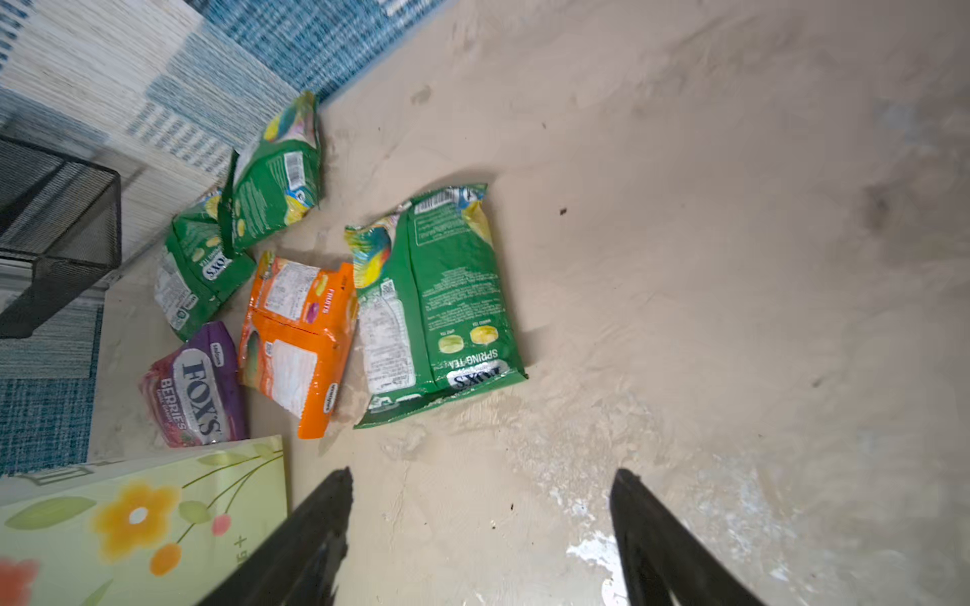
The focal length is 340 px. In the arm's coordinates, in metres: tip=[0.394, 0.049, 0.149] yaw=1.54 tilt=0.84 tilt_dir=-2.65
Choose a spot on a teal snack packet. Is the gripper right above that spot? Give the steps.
Teal snack packet: pixel (274, 188)
Spot straight below the gripper: (581, 436)
Gap right in the picture ≈ -0.286 m
Gap up in the picture ≈ 0.215 m
Picture right, in the arm's axes = (cos(yaw), sin(yaw)) = (cos(1.54), sin(1.54)) = (0.031, 1.000)
Picture up, in the arm's axes = (-sin(yaw), cos(yaw)) = (-1.000, 0.031)
Move = gap right * picture right + gap up * picture up = -0.286 * (0.031, 1.000) + 0.215 * (-1.000, 0.031) = (-0.224, -0.279) m
Goal = tip + move = (0.394, 0.049) + (-0.224, -0.279) = (0.170, -0.230) m
Distance to move = sqrt((-0.224)^2 + (-0.279)^2) = 0.358 m
Lined up (within 0.02 m)? 0.358 >= 0.02, so no
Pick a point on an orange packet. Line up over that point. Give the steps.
Orange packet: pixel (301, 314)
Spot straight below the gripper: (581, 436)
Gap right in the picture ≈ -0.228 m
Gap up in the picture ≈ 0.086 m
Picture right, in the arm's axes = (cos(yaw), sin(yaw)) = (cos(1.54), sin(1.54)) = (0.031, 1.000)
Picture up, in the arm's axes = (-sin(yaw), cos(yaw)) = (-1.000, 0.031)
Move = gap right * picture right + gap up * picture up = -0.228 * (0.031, 1.000) + 0.086 * (-1.000, 0.031) = (-0.093, -0.225) m
Goal = tip + move = (0.394, 0.049) + (-0.093, -0.225) = (0.301, -0.176) m
Distance to move = sqrt((-0.093)^2 + (-0.225)^2) = 0.243 m
Lined up before the move (within 0.02 m)? 0.243 >= 0.02, so no
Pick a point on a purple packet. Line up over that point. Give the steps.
Purple packet: pixel (190, 390)
Spot straight below the gripper: (581, 436)
Gap right in the picture ≈ -0.376 m
Gap up in the picture ≈ 0.026 m
Picture right, in the arm's axes = (cos(yaw), sin(yaw)) = (cos(1.54), sin(1.54)) = (0.031, 1.000)
Picture up, in the arm's axes = (-sin(yaw), cos(yaw)) = (-1.000, 0.031)
Move = gap right * picture right + gap up * picture up = -0.376 * (0.031, 1.000) + 0.026 * (-1.000, 0.031) = (-0.038, -0.375) m
Goal = tip + move = (0.394, 0.049) + (-0.038, -0.375) = (0.356, -0.326) m
Distance to move = sqrt((-0.038)^2 + (-0.375)^2) = 0.377 m
Lined up before the move (within 0.02 m)? 0.377 >= 0.02, so no
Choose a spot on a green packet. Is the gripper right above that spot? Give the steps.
Green packet: pixel (436, 331)
Spot straight below the gripper: (581, 436)
Gap right in the picture ≈ -0.085 m
Gap up in the picture ≈ 0.061 m
Picture right, in the arm's axes = (cos(yaw), sin(yaw)) = (cos(1.54), sin(1.54)) = (0.031, 1.000)
Picture up, in the arm's axes = (-sin(yaw), cos(yaw)) = (-1.000, 0.031)
Move = gap right * picture right + gap up * picture up = -0.085 * (0.031, 1.000) + 0.061 * (-1.000, 0.031) = (-0.064, -0.083) m
Goal = tip + move = (0.394, 0.049) + (-0.064, -0.083) = (0.330, -0.034) m
Distance to move = sqrt((-0.064)^2 + (-0.083)^2) = 0.105 m
Lined up (within 0.02 m)? 0.105 >= 0.02, so no
